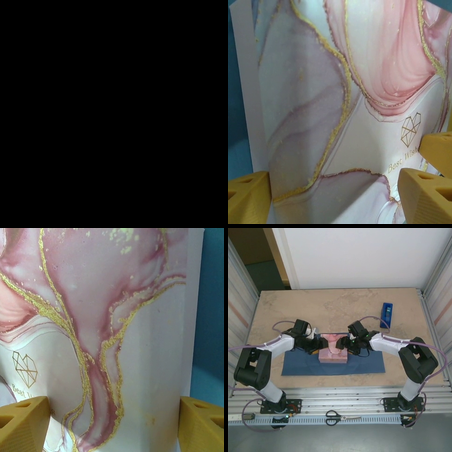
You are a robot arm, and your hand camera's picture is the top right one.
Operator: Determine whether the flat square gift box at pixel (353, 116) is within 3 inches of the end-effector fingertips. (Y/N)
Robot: Y
